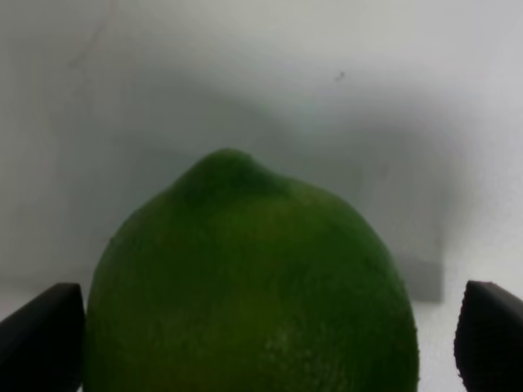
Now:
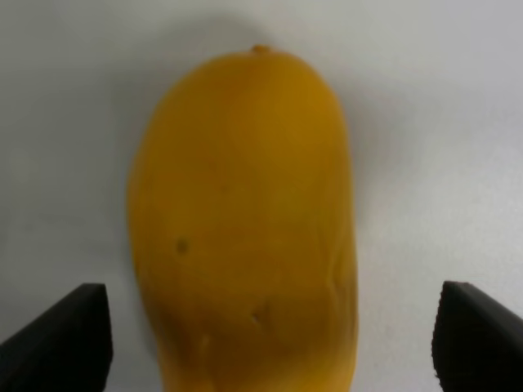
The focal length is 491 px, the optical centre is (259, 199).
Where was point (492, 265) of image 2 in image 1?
out of view
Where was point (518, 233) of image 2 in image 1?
out of view
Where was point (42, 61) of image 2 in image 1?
out of view
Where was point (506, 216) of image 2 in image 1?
out of view
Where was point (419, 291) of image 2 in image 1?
out of view
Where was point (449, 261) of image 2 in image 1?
out of view
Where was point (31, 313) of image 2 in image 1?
out of view
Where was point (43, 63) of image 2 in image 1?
out of view
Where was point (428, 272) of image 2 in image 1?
out of view
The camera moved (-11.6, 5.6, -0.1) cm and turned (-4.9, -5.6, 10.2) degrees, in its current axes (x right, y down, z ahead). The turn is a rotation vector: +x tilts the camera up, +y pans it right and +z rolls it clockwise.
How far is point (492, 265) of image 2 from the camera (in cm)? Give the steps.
Match in image 1: out of view, so can't triangulate
Estimated depth ≈ 16.6 cm
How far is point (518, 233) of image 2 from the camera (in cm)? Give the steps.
Match in image 1: out of view, so can't triangulate
Estimated depth ≈ 16.3 cm
